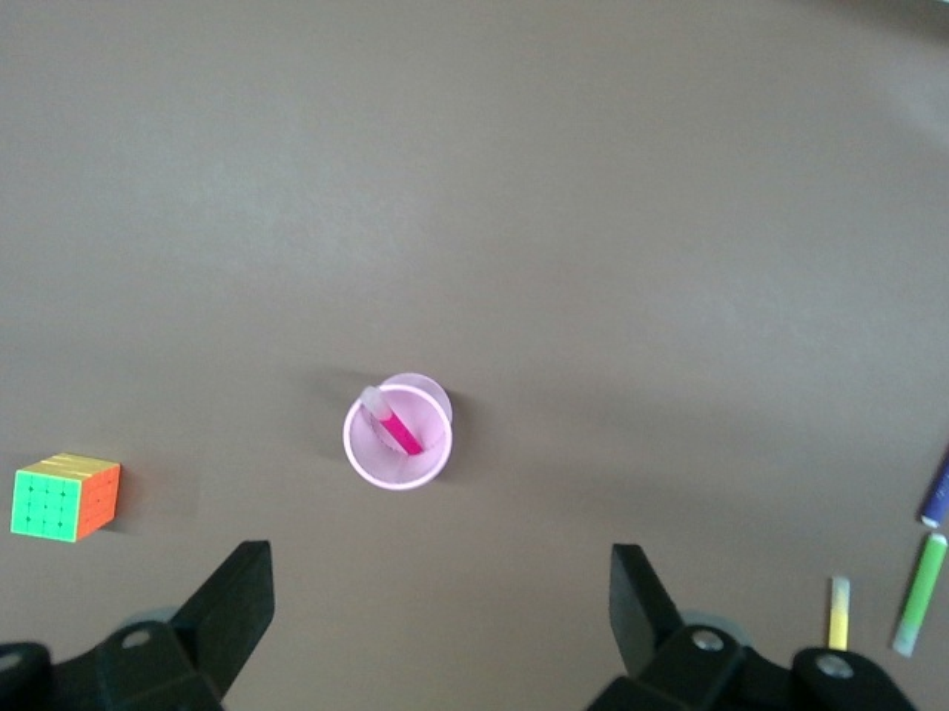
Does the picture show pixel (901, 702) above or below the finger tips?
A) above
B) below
B
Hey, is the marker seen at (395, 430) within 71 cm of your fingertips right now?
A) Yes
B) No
A
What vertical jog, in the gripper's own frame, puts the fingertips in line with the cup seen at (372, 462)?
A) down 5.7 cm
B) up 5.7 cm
A
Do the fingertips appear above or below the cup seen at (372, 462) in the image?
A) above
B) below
B
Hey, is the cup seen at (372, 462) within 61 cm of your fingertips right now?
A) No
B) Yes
B
